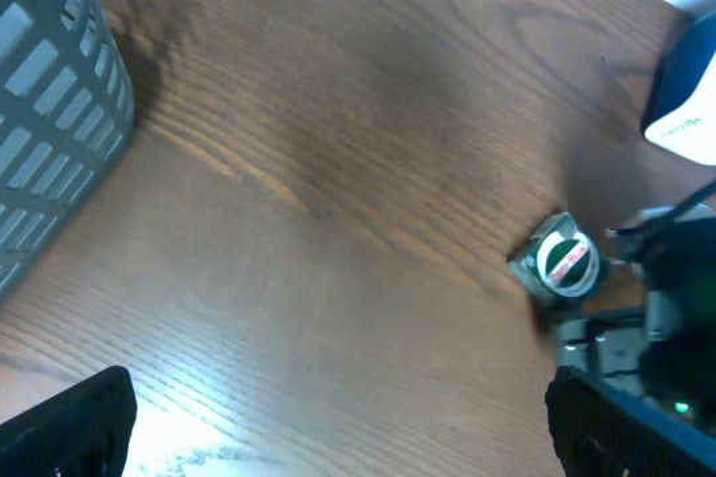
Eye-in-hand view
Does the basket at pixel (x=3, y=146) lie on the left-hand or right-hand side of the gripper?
Left
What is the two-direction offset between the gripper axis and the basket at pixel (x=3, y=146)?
Left: 0.141 m and up: 0.028 m
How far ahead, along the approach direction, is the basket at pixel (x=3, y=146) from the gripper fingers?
0.109 m
